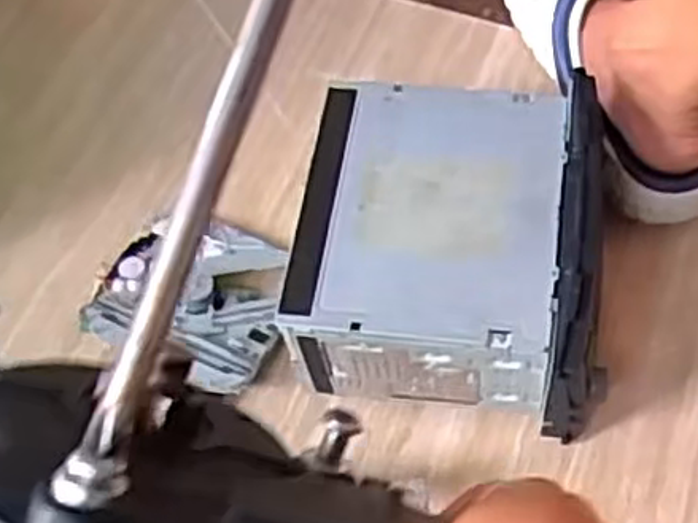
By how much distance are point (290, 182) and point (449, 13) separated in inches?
7.47

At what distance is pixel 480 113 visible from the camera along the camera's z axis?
2.041ft

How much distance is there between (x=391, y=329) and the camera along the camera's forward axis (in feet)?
1.865

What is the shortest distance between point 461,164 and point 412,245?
0.193 feet

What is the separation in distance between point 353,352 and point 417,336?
0.050m

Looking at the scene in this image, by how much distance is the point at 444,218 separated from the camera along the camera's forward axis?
0.600 meters

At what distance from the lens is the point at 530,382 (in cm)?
59.6

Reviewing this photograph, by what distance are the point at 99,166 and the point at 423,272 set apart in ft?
0.932

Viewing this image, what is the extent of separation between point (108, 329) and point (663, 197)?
37.2 cm

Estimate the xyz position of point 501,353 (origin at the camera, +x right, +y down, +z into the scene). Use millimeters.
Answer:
(86, 52, 568)

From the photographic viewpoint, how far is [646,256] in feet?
2.336

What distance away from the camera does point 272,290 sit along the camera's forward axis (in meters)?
0.692

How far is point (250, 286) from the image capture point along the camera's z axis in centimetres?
69.2

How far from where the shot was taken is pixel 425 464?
646 millimetres

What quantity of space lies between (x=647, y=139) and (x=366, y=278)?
229 millimetres

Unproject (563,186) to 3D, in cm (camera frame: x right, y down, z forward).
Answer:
(12.8, -4.4, 59.7)

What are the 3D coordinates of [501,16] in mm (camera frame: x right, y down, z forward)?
(121, -192, 793)

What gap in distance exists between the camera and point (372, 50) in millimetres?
801
